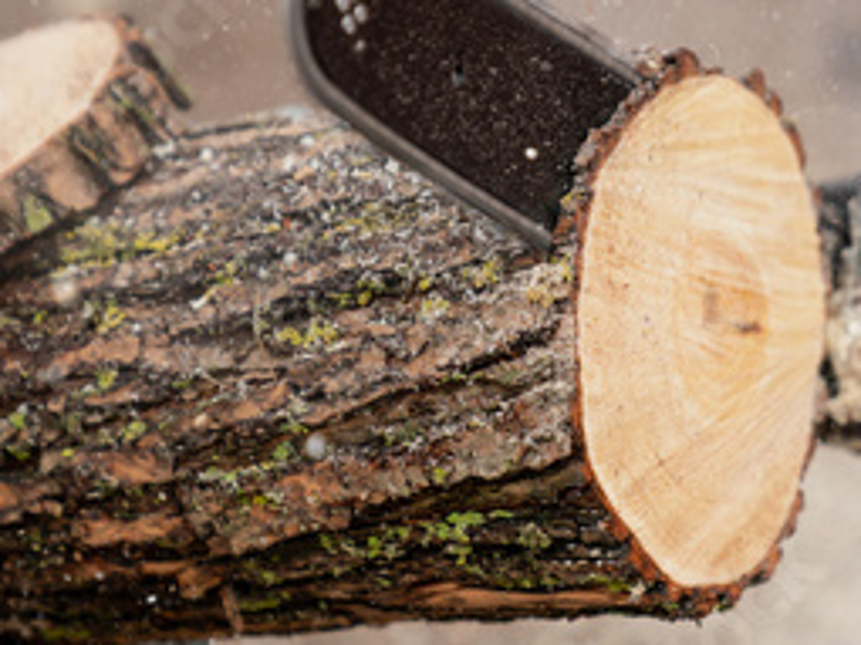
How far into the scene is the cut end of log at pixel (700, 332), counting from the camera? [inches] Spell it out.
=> twenty-five inches
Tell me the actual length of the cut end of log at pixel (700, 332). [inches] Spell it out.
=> eight inches
